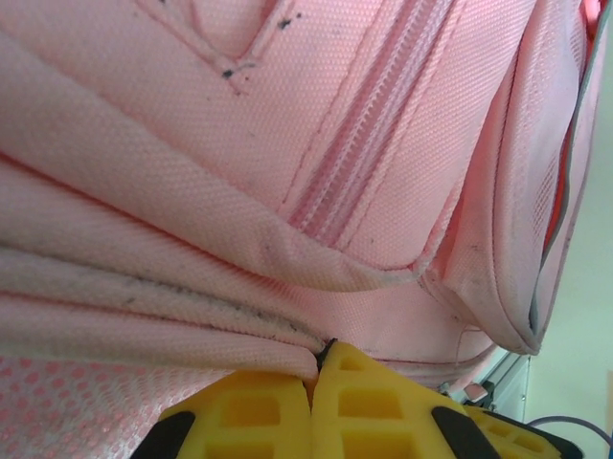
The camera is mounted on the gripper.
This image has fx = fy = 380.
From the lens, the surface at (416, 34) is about 3.1 in away.
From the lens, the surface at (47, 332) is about 2.2 in away.
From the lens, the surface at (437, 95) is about 3.4 in away.
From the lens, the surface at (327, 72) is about 2.8 in away.
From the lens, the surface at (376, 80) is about 3.0 in away.
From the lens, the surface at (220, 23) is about 2.4 in away.
